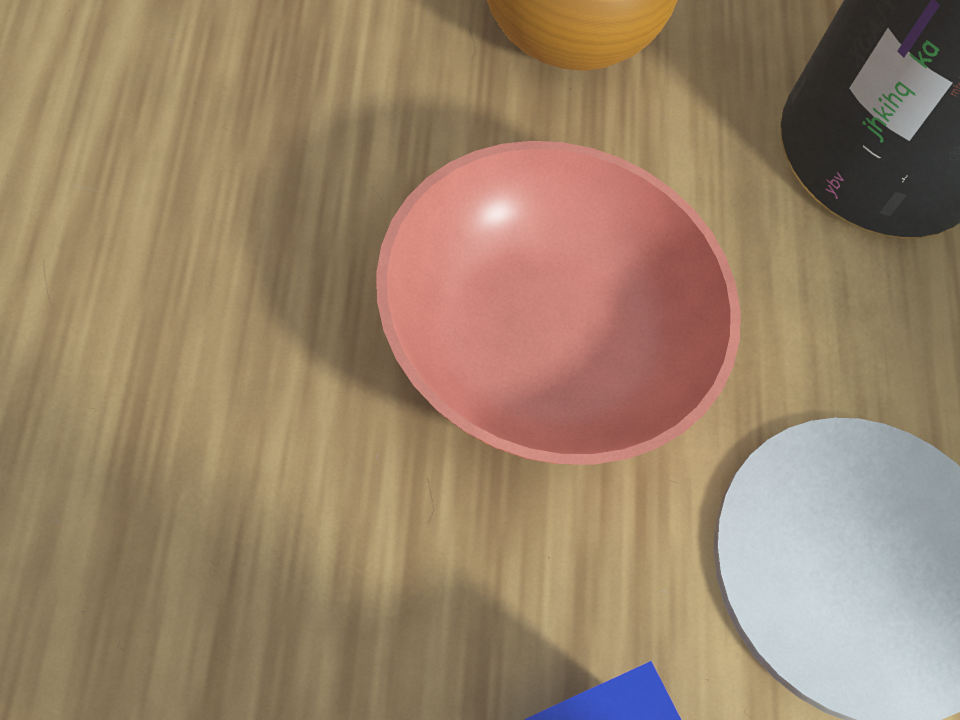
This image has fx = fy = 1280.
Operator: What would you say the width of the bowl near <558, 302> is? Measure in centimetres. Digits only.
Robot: 10.6
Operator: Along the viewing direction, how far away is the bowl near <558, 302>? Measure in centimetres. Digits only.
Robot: 39.6
